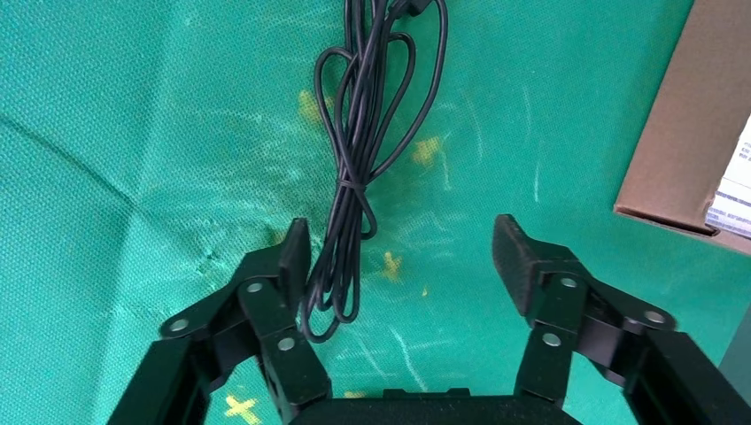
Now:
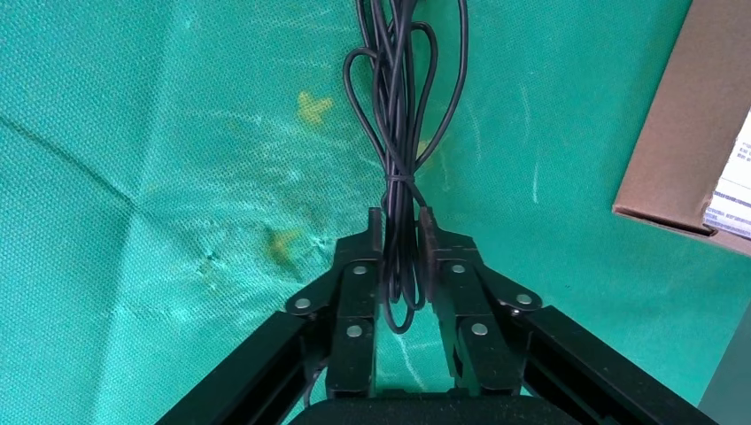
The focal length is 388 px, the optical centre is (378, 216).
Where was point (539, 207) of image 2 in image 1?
[540, 207]
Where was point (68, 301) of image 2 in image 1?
[67, 300]
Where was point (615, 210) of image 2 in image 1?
[616, 210]
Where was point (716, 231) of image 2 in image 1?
[718, 231]
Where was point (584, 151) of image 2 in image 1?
[585, 151]
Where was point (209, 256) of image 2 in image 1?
[209, 255]
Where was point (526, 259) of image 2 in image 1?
hidden
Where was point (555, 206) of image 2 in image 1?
[556, 206]
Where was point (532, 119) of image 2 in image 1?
[534, 119]
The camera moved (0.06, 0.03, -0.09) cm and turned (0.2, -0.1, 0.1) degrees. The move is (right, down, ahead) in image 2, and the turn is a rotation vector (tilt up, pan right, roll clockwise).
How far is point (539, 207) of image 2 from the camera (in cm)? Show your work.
Match in image 1: (540, 207)
Lens distortion: small
Corrected for the turn = (540, 207) rotated by (-0.2, 0.1, -0.1) degrees = (541, 208)
Disparity in x = 541 - 539 = 2 px, too small to triangulate
Estimated depth ≈ 20.9 cm
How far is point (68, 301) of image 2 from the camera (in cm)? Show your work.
Match in image 1: (67, 300)
Lens distortion: small
Corrected for the turn = (67, 300) rotated by (-0.2, 0.1, -0.1) degrees = (68, 302)
Disparity in y = 302 - 301 = 1 px, too small to triangulate
Estimated depth ≈ 14.3 cm
